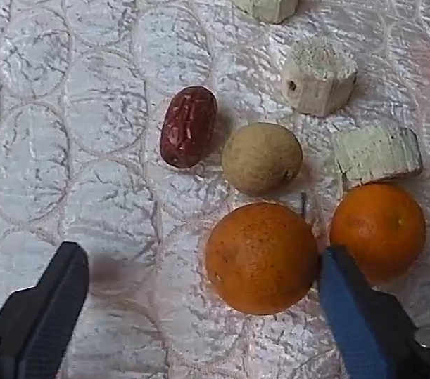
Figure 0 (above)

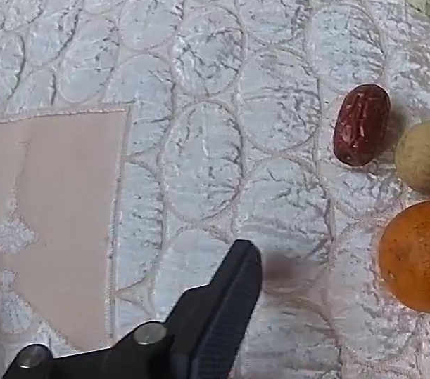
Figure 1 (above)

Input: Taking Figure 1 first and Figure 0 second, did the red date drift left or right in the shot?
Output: left
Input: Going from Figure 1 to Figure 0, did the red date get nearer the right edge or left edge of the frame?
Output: left edge
